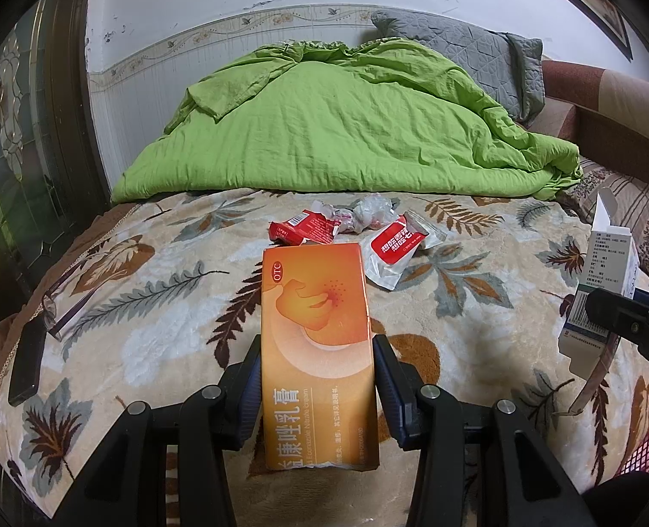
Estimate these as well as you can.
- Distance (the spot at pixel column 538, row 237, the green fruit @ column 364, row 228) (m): green fruit not found
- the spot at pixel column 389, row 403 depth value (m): 0.079
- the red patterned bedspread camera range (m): can't see any red patterned bedspread
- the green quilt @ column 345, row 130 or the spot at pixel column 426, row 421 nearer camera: spot at pixel column 426, row 421
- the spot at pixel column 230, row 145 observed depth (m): 0.500
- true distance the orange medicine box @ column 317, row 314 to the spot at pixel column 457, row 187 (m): 0.503
